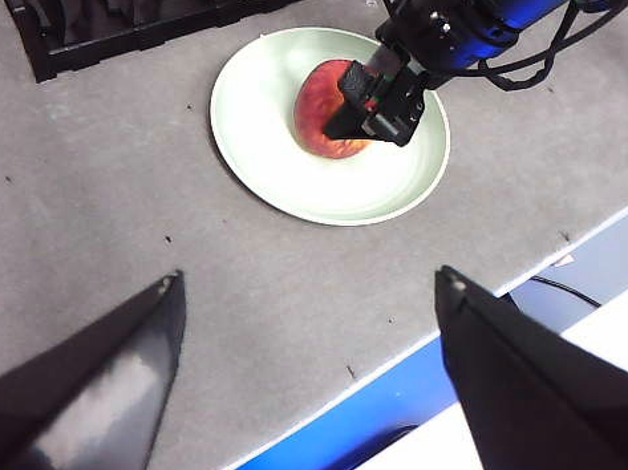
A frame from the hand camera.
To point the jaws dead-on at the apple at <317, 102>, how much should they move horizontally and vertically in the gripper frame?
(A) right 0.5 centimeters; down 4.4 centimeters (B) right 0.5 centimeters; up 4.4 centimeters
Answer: A
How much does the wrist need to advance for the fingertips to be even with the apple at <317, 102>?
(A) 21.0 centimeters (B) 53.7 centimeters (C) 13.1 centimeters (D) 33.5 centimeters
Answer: D
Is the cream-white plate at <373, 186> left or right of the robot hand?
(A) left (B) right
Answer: B
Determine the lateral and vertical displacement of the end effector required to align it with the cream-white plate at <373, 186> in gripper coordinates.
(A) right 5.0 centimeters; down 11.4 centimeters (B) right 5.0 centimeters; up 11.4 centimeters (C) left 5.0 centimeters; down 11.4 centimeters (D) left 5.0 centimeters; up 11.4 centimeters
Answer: A
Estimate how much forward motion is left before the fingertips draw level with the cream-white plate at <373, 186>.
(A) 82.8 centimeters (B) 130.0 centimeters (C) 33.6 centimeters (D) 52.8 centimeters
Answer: C
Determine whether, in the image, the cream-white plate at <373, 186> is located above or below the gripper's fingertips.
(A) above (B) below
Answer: A
